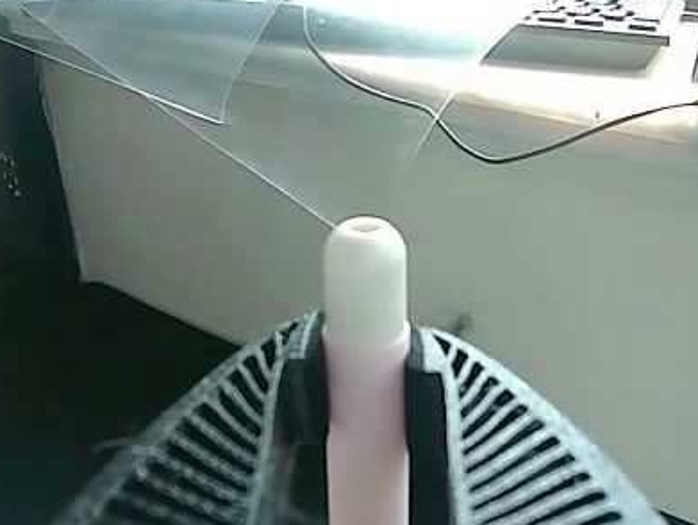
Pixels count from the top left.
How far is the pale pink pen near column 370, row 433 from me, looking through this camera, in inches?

5.4 inches

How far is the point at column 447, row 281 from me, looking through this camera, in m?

0.536 meters

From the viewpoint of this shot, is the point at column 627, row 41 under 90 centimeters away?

Yes

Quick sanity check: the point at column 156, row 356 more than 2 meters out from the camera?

No

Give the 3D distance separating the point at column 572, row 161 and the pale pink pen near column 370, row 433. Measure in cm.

32.8 centimeters

